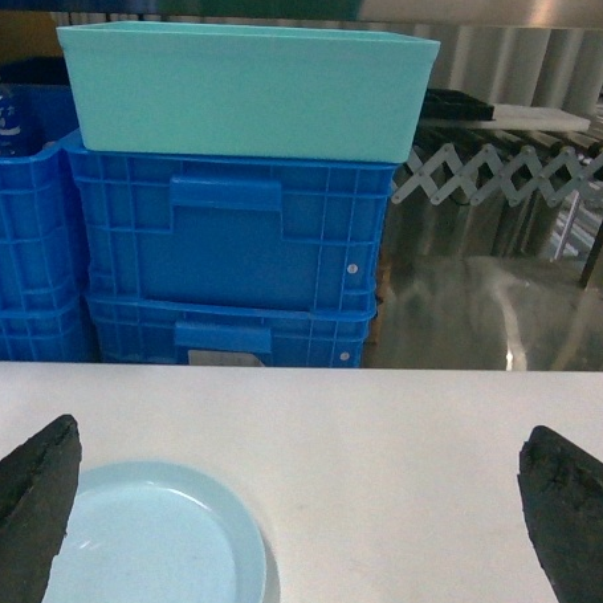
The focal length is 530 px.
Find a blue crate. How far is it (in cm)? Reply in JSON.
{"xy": [198, 231], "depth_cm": 52.3}
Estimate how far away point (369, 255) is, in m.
0.537
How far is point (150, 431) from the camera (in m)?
0.465
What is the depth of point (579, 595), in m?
0.084
